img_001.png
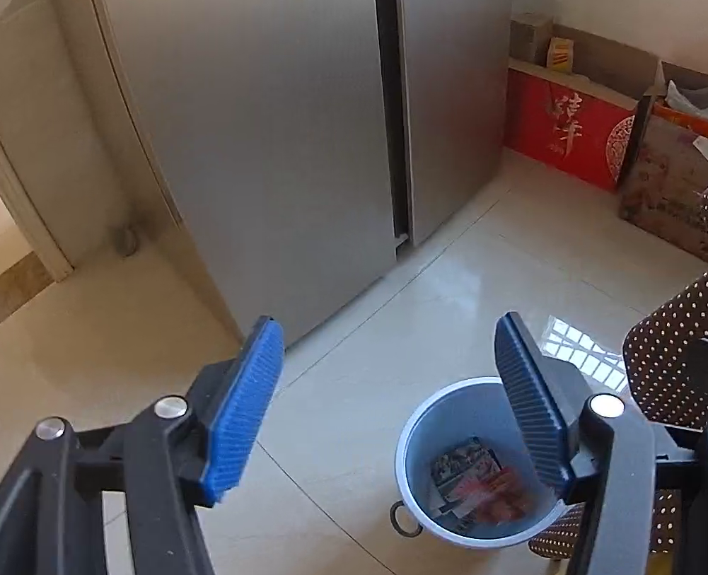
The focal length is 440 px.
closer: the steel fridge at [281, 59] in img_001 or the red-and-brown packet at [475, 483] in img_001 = steel fridge
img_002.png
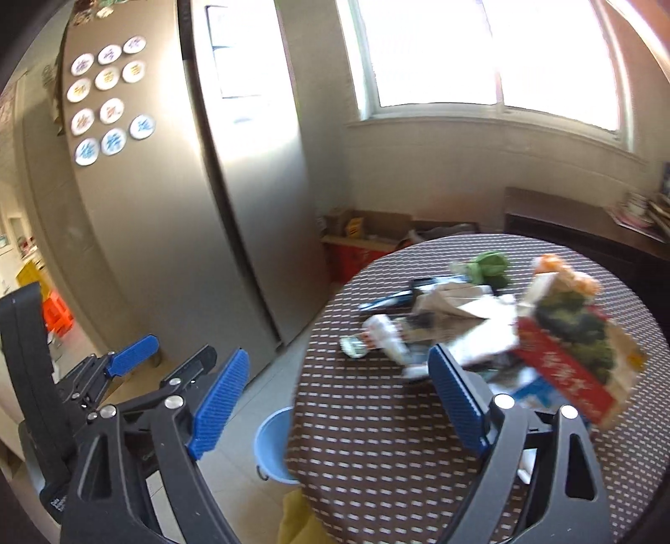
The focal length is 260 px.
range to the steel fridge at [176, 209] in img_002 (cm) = 65.8
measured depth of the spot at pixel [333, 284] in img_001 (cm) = 93.7
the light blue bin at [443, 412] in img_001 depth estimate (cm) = 62.3
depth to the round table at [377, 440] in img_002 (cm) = 18.8
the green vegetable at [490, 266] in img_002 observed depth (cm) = 30.6
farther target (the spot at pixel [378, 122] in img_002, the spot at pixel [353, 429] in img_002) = spot at pixel [378, 122] in img_002
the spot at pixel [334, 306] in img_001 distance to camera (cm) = 97.7
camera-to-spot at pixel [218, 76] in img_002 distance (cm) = 60.5
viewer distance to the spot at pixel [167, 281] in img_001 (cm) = 113.5
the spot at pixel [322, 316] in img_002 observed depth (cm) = 33.8
